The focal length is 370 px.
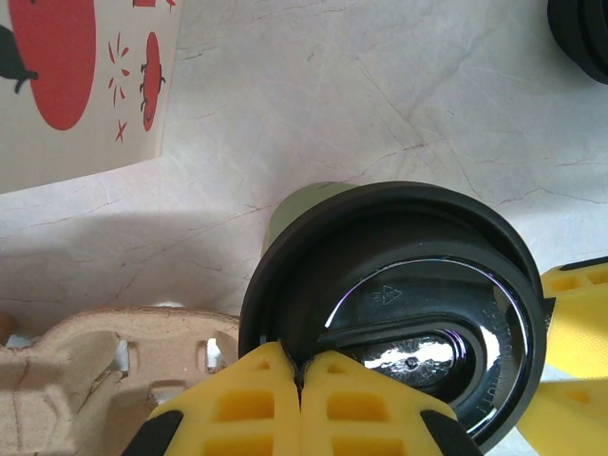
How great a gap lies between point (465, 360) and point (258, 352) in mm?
56

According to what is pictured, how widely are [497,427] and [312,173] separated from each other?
136 millimetres

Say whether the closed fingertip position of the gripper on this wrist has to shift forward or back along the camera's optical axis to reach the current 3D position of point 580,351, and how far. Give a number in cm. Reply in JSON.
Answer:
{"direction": "forward", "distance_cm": 4.1}

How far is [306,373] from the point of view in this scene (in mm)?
77

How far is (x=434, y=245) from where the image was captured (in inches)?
3.25

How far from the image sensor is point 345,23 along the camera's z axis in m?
0.183

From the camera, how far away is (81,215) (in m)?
0.185

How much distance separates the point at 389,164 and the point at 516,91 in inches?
3.24

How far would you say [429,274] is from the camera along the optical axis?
0.288ft

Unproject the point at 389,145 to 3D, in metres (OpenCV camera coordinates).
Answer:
(0.049, -0.045, 0.202)

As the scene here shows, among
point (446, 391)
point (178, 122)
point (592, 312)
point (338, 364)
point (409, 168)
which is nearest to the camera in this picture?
point (338, 364)

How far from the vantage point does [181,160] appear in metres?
0.187

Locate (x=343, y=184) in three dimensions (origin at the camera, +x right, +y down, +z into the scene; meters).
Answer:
(0.023, -0.023, 0.194)

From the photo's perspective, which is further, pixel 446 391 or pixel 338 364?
pixel 446 391

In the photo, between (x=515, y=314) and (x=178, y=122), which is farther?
(x=178, y=122)

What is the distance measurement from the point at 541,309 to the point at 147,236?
17.3 centimetres

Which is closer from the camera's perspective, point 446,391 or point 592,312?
point 446,391

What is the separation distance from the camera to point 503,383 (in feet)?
0.335

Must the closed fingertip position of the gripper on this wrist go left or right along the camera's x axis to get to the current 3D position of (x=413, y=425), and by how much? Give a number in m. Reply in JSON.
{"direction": "right", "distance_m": 0.018}

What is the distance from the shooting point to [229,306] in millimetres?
210

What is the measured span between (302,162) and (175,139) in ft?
0.213

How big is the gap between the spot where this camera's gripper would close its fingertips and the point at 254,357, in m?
0.016

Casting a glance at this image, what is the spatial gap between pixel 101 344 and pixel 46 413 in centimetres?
3.7

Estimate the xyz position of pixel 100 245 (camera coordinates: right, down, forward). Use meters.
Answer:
(-0.102, 0.008, 0.190)

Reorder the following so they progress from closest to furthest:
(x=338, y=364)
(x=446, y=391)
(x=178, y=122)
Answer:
(x=338, y=364), (x=446, y=391), (x=178, y=122)

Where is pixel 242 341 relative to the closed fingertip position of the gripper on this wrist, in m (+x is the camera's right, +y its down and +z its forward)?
(-0.016, -0.005, 0.007)

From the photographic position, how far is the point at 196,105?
0.595 feet
